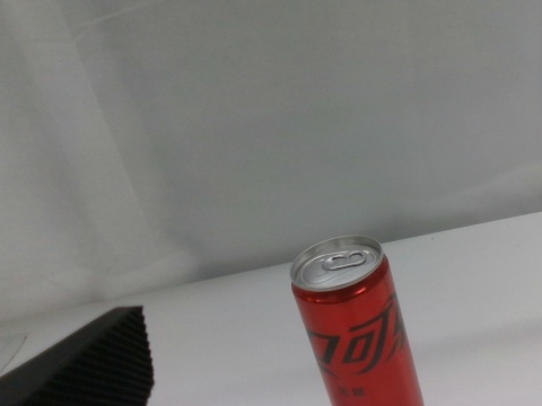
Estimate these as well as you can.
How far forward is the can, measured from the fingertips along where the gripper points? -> 12.4 cm.
